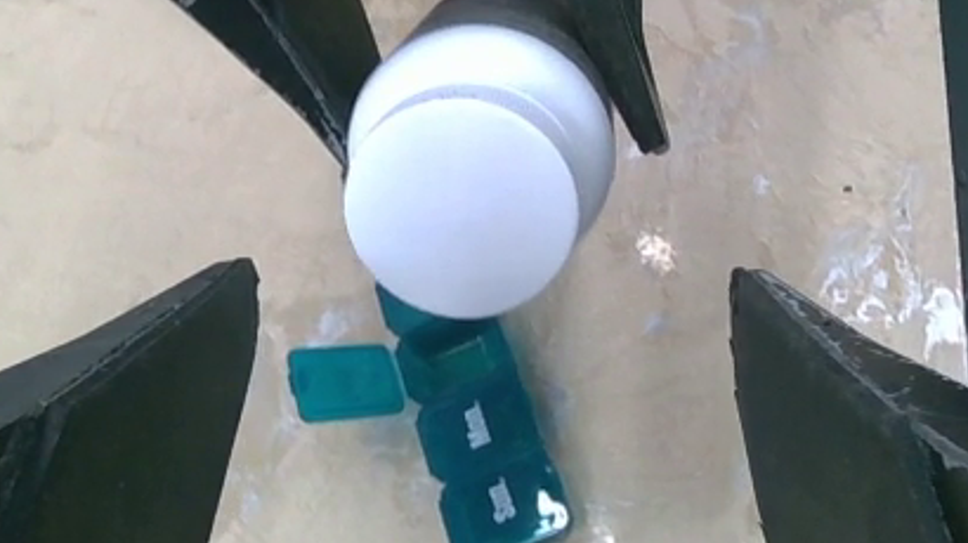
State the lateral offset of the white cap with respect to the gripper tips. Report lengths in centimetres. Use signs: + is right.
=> -0.1
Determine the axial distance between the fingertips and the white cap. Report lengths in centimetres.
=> 1.6
